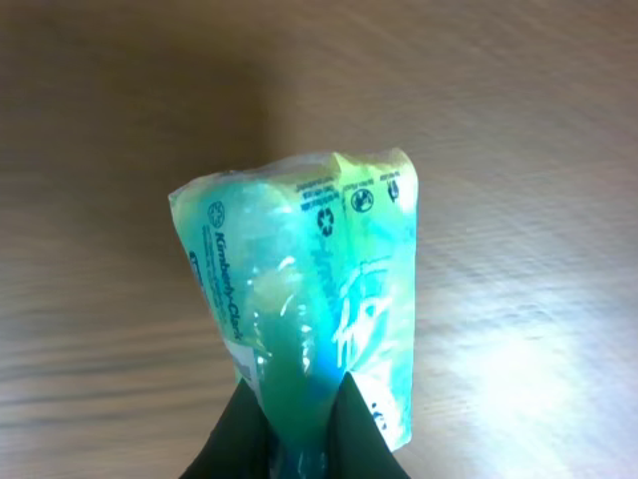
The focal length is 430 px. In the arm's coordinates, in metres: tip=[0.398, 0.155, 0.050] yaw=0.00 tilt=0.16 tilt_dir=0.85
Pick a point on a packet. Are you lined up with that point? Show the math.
Packet: at (298, 228)
Where the gripper would land: (291, 396)
Gap right in the image ≈ 0.000 m
Gap up in the image ≈ 0.041 m
Image right, in the arm's axes = (cos(yaw), sin(yaw)) = (cos(0.00), sin(0.00)) = (1.000, 0.000)
Image up, in the arm's axes = (-sin(yaw), cos(yaw)) = (0.000, 1.000)
Move = gap right × image right + gap up × image up = 0.000 × (1.000, 0.000) + 0.041 × (0.000, 1.000) = (0.000, 0.041) m
Goal = tip + move = (0.398, 0.155) + (0.000, 0.041) = (0.398, 0.196) m
Distance to move = √(0.000² + 0.041²) = 0.041 m
Lined up (within 0.02 m)? 0.041 ≥ 0.02, so no
